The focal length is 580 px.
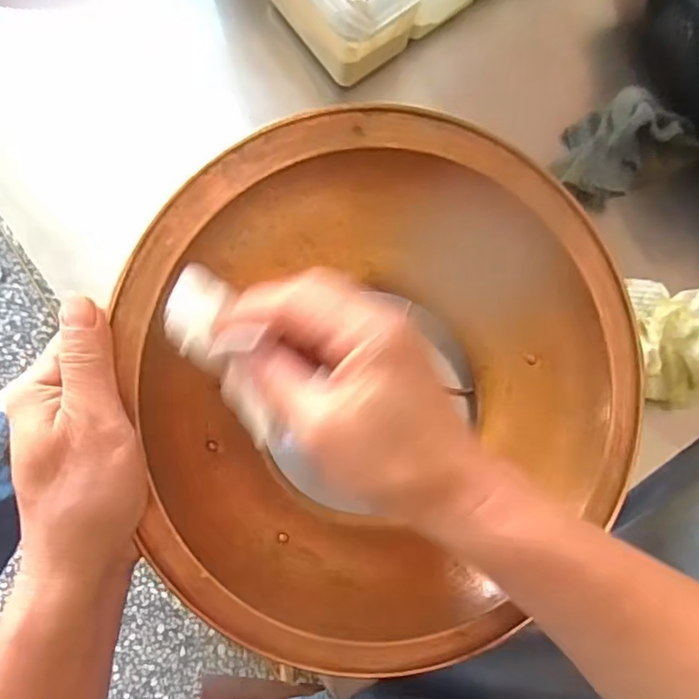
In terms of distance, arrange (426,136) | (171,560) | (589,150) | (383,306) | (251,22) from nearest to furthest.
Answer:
1. (383,306)
2. (171,560)
3. (426,136)
4. (589,150)
5. (251,22)

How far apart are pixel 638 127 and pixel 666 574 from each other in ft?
0.926

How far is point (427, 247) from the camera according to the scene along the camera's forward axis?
360 mm

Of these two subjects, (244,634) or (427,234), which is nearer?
(244,634)

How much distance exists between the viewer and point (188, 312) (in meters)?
0.263

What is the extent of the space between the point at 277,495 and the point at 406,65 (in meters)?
0.313

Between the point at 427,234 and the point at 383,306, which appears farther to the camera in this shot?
the point at 427,234

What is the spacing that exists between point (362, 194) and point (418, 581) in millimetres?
224

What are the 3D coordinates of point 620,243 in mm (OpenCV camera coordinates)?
(193, -69, 450)

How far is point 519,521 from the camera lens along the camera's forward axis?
241mm

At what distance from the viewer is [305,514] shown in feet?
1.097

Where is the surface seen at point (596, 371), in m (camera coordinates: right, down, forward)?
(0.142, 0.017, 0.348)

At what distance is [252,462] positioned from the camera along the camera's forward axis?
0.331 m

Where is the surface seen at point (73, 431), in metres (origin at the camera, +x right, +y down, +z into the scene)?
(-0.118, 0.037, 0.242)

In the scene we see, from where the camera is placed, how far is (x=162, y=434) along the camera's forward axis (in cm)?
29.7

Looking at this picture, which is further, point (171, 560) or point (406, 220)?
point (406, 220)

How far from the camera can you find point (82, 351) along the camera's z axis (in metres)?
0.253

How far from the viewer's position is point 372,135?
32.4 cm

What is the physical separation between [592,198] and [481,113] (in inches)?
4.37

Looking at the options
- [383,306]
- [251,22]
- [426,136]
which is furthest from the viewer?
[251,22]

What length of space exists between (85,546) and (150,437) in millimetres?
69

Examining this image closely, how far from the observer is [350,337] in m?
0.242

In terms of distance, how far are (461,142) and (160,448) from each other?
8.88 inches
